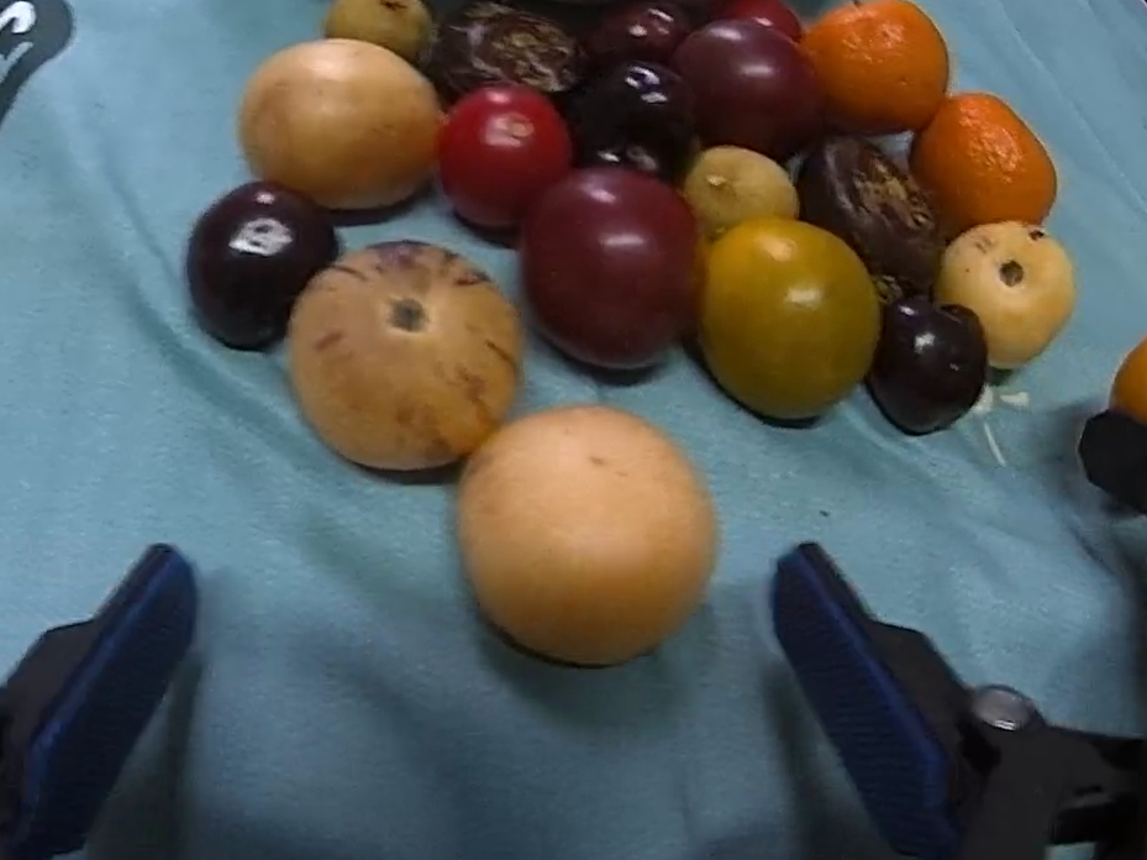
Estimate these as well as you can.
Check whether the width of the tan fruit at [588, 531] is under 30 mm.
Nope

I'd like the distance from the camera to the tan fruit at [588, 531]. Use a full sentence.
The tan fruit at [588, 531] lies at roughly 110 mm from the camera.

